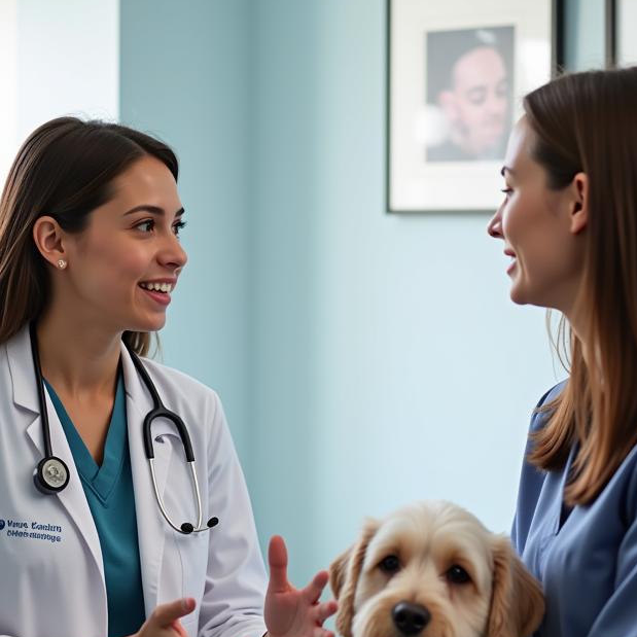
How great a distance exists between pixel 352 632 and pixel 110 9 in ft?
6.62

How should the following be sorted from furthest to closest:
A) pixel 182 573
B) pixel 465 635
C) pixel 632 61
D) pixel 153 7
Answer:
pixel 153 7, pixel 632 61, pixel 182 573, pixel 465 635

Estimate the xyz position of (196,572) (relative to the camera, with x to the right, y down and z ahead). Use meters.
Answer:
(-0.17, 0.34, 1.94)

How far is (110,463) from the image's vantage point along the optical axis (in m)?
1.93

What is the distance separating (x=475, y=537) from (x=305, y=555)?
6.42ft

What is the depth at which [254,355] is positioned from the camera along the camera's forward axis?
11.5 feet

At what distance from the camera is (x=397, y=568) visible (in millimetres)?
1528

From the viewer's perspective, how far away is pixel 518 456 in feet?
9.86

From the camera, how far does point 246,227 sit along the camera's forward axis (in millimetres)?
3506

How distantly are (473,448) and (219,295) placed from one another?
74 centimetres

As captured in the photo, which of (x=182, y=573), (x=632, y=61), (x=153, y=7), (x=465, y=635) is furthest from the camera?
(x=153, y=7)

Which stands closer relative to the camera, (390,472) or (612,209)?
(612,209)

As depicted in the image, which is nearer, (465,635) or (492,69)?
(465,635)

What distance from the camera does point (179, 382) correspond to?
2.08 meters

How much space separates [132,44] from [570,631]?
6.83ft

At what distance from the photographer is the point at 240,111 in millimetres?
3489

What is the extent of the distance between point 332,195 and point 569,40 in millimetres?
696

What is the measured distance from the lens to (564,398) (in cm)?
173

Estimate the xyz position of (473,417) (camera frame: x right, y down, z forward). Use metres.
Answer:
(0.33, 0.21, 3.09)

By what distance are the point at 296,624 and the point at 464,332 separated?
1410 mm

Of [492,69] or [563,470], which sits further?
[492,69]

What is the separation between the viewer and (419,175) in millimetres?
3167

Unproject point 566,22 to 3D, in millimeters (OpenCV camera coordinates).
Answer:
(495, -591, 2922)
